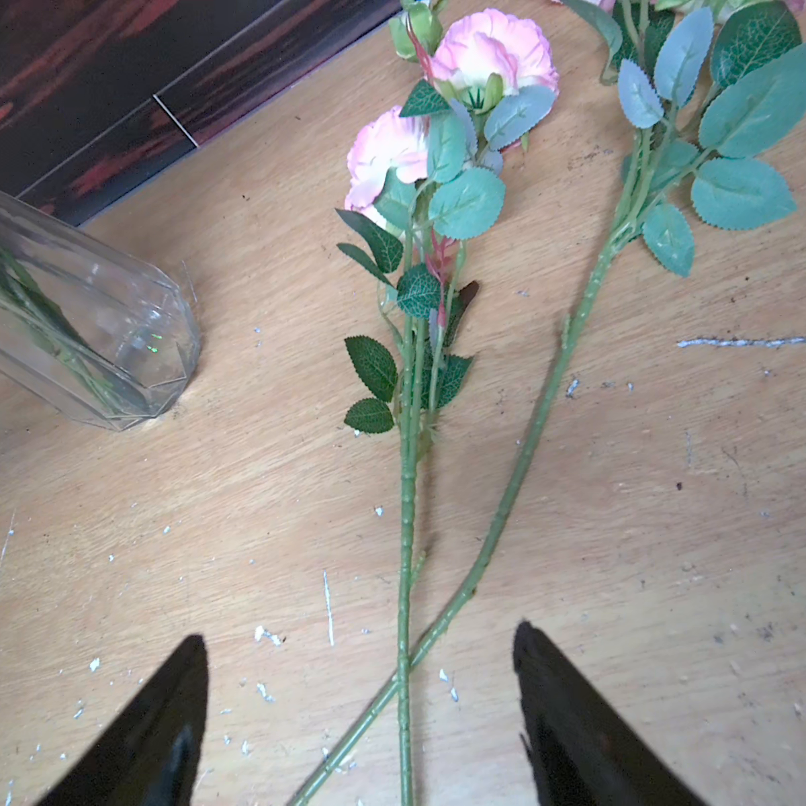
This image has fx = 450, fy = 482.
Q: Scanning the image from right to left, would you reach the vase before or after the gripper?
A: after
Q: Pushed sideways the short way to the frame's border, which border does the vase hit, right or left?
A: left
